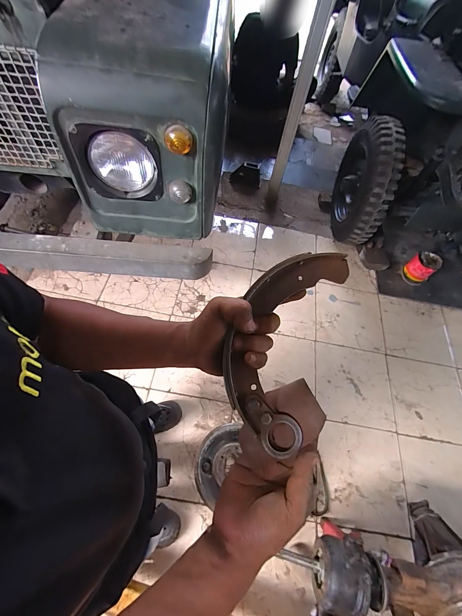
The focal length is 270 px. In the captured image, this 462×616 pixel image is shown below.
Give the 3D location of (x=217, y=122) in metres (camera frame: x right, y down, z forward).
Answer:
(-0.033, -0.461, 0.676)

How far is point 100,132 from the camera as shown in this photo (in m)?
0.663

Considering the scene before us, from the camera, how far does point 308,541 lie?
1.113 m

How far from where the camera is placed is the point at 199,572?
0.248 meters

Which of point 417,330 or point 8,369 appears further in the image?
point 417,330

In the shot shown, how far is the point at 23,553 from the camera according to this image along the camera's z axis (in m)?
0.169

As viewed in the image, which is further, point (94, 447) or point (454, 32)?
point (454, 32)

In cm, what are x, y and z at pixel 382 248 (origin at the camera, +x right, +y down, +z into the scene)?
(100.2, -39.5, 181.2)

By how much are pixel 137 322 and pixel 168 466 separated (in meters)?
0.915

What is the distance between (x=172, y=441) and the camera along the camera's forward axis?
1.222 m

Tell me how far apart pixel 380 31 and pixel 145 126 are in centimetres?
188.3

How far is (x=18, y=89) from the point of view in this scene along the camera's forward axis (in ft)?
2.355

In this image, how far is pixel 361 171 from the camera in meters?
1.575

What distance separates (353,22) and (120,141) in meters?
2.316

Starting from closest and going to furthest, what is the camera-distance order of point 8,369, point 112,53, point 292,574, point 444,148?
1. point 8,369
2. point 112,53
3. point 292,574
4. point 444,148

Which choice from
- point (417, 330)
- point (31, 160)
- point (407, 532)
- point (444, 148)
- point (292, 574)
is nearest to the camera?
point (31, 160)

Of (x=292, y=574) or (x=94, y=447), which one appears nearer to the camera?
(x=94, y=447)

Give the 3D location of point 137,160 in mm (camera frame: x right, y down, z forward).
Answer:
(-256, -400, 740)

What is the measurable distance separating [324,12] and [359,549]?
1.933 meters

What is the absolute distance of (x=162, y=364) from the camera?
334mm

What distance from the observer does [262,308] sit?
31.0 cm

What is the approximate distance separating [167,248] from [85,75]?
1.581ft

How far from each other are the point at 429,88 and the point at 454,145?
0.315 meters
